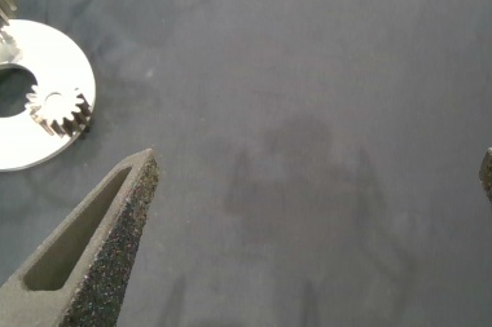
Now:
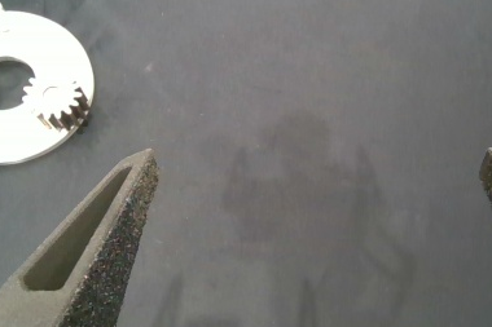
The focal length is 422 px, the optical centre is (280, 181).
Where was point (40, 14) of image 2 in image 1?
[42, 22]
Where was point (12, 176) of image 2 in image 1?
[15, 182]
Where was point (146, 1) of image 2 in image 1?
[147, 8]
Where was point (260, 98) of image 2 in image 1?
[261, 102]
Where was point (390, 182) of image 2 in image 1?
[391, 185]
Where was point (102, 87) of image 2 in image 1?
[104, 93]
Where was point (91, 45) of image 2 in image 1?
[92, 52]
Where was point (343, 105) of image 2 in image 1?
[343, 108]
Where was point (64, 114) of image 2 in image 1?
[66, 120]
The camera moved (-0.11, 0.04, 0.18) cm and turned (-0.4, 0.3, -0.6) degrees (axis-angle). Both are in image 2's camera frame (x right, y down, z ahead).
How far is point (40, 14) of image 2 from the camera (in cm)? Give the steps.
Match in image 1: (42, 22)
Lens distortion: small
Without the rotation = (42, 22) rotated by (0.4, -0.3, 0.6) degrees = (40, 16)
Disparity in y = 16 − 14 = 2 px, too small to triangulate
Depth ≈ 37.5 cm
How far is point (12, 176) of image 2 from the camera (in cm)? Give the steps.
Match in image 1: (15, 182)
Lens distortion: small
Without the rotation = (15, 182) rotated by (0.4, -0.3, 0.6) degrees = (12, 176)
Disparity in x = 12 − 12 = 0 px, too small to triangulate
Depth ≈ 33.2 cm
